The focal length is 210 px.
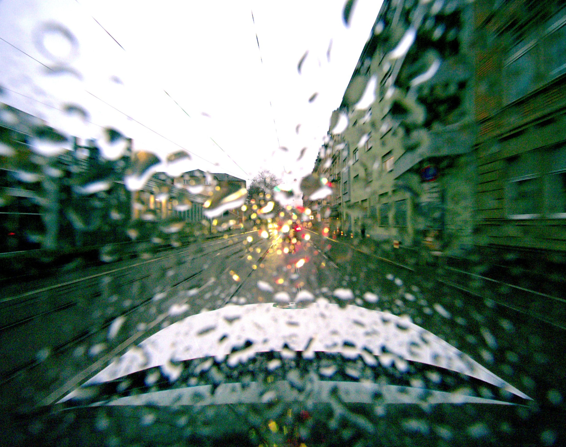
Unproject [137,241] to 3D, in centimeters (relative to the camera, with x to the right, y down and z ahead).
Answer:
(-1287, 163, 1825)

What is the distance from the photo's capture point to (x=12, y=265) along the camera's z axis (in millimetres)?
6298

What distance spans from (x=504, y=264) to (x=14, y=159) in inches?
813

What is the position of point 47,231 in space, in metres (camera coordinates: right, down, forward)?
(-12.95, 0.49, 11.43)

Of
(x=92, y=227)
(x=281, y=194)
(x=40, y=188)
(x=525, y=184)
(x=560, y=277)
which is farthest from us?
(x=281, y=194)

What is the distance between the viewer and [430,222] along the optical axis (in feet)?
24.3

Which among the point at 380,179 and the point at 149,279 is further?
the point at 380,179

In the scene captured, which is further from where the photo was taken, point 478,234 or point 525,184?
point 478,234

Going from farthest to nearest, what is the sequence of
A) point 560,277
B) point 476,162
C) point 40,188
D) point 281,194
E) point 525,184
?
point 281,194, point 40,188, point 476,162, point 525,184, point 560,277

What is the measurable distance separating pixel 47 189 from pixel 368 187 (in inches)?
837

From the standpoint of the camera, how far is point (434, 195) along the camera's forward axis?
7378 mm

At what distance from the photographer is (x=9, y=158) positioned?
11.3 metres

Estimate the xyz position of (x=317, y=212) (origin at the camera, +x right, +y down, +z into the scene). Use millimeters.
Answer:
(4037, -1226, 27621)

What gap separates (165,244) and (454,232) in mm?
17397

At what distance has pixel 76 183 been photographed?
1252cm

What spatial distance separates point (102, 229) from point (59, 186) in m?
3.75

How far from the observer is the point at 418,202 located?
24.9 feet

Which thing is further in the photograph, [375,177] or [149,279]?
[375,177]

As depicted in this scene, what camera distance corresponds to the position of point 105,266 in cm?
842

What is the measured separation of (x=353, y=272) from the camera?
668 centimetres

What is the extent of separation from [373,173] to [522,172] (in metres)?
11.2

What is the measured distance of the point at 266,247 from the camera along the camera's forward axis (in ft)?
44.4

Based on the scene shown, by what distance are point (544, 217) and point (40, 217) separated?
2078 cm
